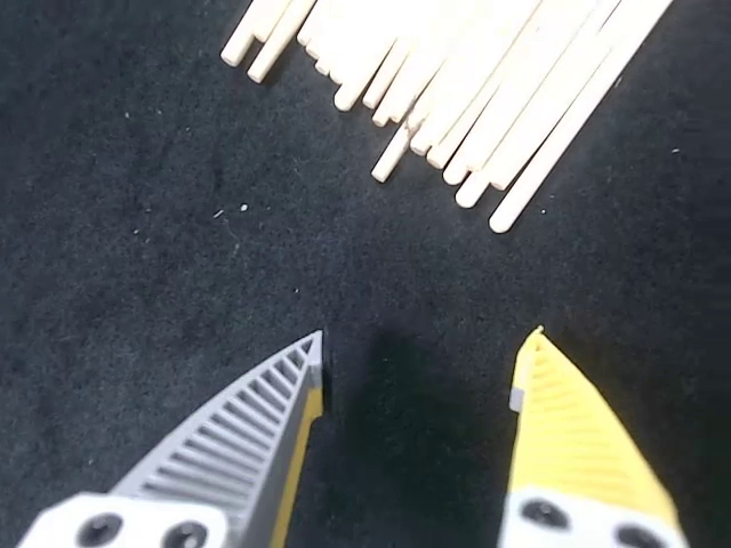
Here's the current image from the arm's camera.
The point at (248, 239) — depth? Tell me briefly.
Around 15.3 centimeters.
The point at (655, 392) — depth? Tell me briefly.
Around 13.5 centimeters.
The point at (520, 399) — depth? Tell me briefly.
Around 10.8 centimeters.
The point at (466, 136) — depth? Tell me briefly.
Around 14.7 centimeters.
The point at (513, 204) — depth? Tell me briefly.
Around 14.2 centimeters.
The point at (629, 478) — depth? Tell me briefly.
Around 8.1 centimeters.
How far away from the viewer does the point at (631, 265) sit? Answer in a sentence.
It's about 14.0 centimeters away.
